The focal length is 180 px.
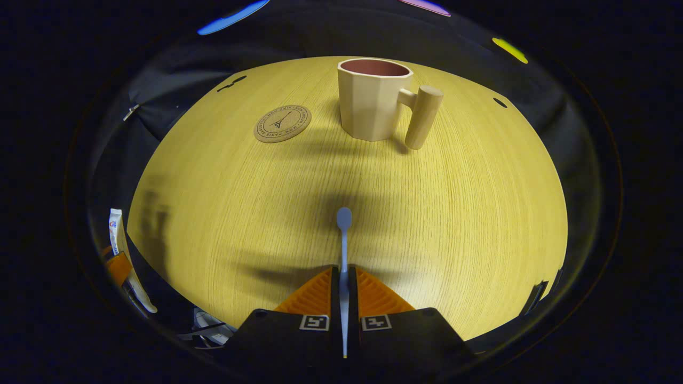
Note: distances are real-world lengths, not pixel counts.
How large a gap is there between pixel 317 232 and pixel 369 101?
152mm

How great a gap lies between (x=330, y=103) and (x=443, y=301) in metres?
0.334

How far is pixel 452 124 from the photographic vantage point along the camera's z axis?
0.213 meters

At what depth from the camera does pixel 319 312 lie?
74mm

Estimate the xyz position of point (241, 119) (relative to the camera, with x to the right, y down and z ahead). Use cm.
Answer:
(-18.1, -15.8, 24.1)

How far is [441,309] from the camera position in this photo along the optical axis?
117 mm

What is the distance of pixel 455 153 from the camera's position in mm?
189

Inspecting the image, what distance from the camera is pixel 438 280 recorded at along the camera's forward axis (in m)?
0.132

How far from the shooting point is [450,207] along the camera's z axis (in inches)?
6.33

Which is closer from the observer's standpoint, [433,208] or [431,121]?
[431,121]

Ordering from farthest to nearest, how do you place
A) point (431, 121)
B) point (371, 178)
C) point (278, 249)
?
point (371, 178) → point (278, 249) → point (431, 121)

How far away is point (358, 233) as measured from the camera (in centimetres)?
15.7

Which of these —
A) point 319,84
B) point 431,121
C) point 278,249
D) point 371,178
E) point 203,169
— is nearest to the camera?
point 431,121

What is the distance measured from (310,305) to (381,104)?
0.192 metres

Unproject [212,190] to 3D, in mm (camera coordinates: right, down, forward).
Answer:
(-175, -11, 184)

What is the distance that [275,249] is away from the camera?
0.502ft

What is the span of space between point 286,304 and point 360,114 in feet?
0.644

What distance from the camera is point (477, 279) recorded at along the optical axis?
12.5 cm

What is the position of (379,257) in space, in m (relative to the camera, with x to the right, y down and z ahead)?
(0.034, 0.063, 0.146)

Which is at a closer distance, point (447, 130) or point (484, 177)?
point (484, 177)

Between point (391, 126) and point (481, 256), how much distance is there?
199mm

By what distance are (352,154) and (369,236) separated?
0.104m

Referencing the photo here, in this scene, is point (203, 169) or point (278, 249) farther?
point (203, 169)
